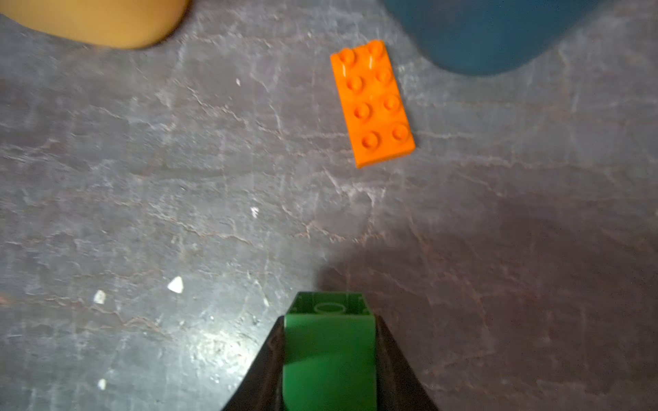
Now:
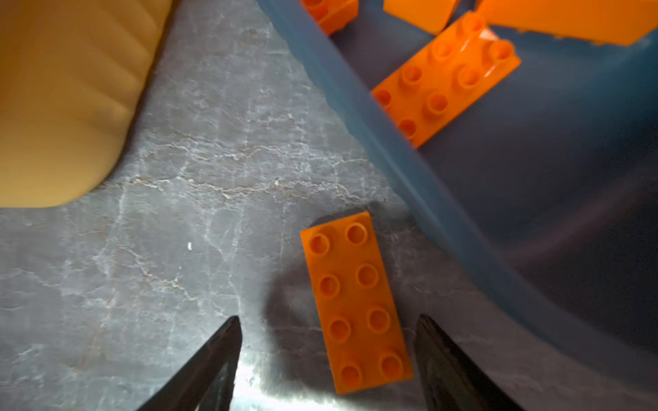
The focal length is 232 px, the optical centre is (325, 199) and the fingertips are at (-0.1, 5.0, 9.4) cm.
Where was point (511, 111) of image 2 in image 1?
out of view
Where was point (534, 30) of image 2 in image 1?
out of view
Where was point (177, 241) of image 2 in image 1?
[227, 79]
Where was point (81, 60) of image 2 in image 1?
out of view
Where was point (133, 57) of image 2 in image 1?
out of view
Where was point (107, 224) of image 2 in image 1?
[169, 69]
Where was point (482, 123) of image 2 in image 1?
out of view
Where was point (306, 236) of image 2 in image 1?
[336, 54]
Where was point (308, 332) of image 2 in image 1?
[333, 137]
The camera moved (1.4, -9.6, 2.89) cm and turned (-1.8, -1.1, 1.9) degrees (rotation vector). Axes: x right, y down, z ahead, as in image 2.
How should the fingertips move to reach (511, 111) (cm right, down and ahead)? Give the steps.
Match in image 1: out of view, so can't triangulate
Depth by eye ≈ 10.4 cm
Right of the camera ≈ 8.4 cm
Down from the camera ≈ -3.7 cm
From the fingertips = (right, down, depth) - fingertips = (8.4, -3.7, 10.4) - (-0.1, 5.0, 9.4) = (8.5, -8.7, 1.0) cm
Between the fingers? no
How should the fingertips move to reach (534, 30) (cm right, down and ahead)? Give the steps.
Match in image 1: out of view, so can't triangulate
Depth by eye ≈ 10.1 cm
Right of the camera ≈ 9.2 cm
Down from the camera ≈ -6.9 cm
From the fingertips = (right, down, depth) - fingertips = (9.2, -6.9, 10.1) - (-0.1, 5.0, 9.4) = (9.3, -11.9, 0.7) cm
Between the fingers? no
